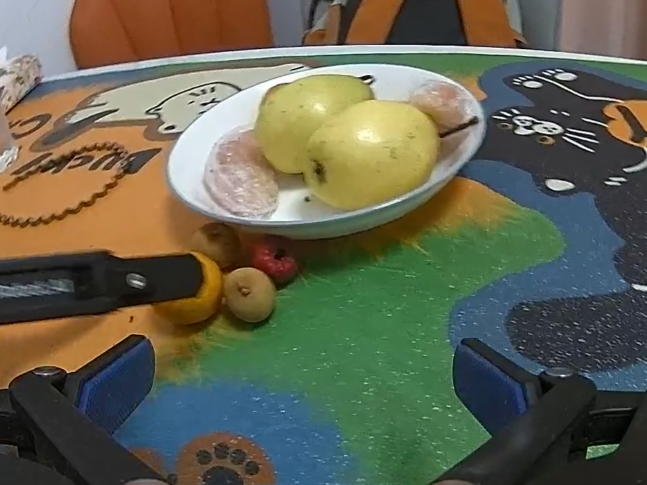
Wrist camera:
- Work out which of the brown fruit at (249, 290) and the white plate is closer to the camera.
- the brown fruit
- open gripper how much for the brown fruit at (249, 290) (cm)?
- about 2.5 cm
- What's the 3D distance the brown fruit at (249, 290) to the white plate at (198, 201) (cm)?
- about 7.7 cm
